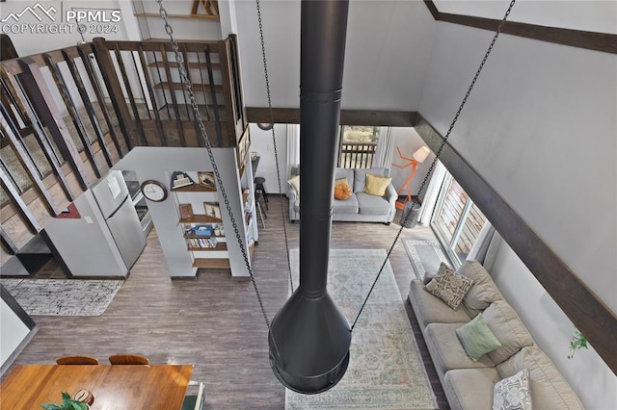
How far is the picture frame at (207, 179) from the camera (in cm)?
415.2
